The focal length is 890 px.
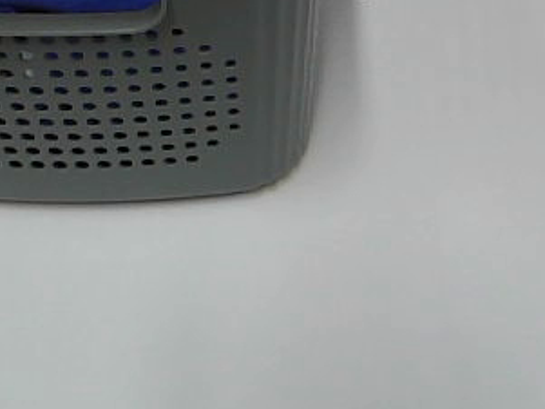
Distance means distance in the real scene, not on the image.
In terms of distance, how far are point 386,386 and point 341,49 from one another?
211 millimetres

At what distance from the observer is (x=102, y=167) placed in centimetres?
42.1

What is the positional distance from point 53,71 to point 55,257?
0.103 m

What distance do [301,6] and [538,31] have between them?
21.4cm

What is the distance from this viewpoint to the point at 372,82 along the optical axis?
49.9cm

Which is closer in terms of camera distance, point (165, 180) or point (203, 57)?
point (203, 57)

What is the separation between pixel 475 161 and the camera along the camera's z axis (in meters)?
0.462

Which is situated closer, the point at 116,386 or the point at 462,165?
the point at 116,386

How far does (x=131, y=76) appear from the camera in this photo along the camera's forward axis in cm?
37.0

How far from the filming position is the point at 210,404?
0.385 meters

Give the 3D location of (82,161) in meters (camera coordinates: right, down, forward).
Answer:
(-0.090, -0.020, 0.423)

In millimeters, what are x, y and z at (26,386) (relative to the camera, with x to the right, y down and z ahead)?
(-106, 78, 392)

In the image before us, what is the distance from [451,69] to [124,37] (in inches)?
8.69

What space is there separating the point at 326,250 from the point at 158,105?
0.358 feet

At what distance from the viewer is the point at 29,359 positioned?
40.0 centimetres

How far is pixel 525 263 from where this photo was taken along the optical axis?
0.424 m

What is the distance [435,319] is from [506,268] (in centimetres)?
4.5

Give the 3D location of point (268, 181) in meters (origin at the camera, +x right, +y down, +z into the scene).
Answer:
(-0.002, -0.011, 0.447)

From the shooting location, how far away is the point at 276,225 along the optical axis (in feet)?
1.448

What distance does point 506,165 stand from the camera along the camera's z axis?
1.511 feet
